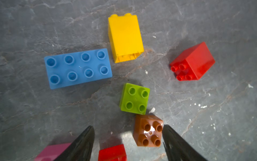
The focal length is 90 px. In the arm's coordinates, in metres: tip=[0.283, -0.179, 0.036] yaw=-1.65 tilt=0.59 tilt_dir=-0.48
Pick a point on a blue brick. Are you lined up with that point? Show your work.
Blue brick: pixel (77, 68)
Where the gripper would land: (122, 121)
Error right in the image: about -0.053 m
Error up in the image: about 0.063 m
Image right, in the arm's axes = (cos(yaw), sin(yaw)) = (cos(-1.65), sin(-1.65)) = (-0.079, -0.997)
Image up, in the arm's axes = (-sin(yaw), cos(yaw)) = (0.997, -0.079)
Move = error right * image right + error up * image up = -0.053 * (-0.079, -0.997) + 0.063 * (0.997, -0.079) = (0.067, 0.048) m
New position = tip + move = (0.283, -0.179) + (0.067, 0.048) = (0.350, -0.131) m
Length of the move = sqrt(0.067^2 + 0.048^2) = 0.082 m
Lined up (within 0.02 m)? 0.082 >= 0.02, so no
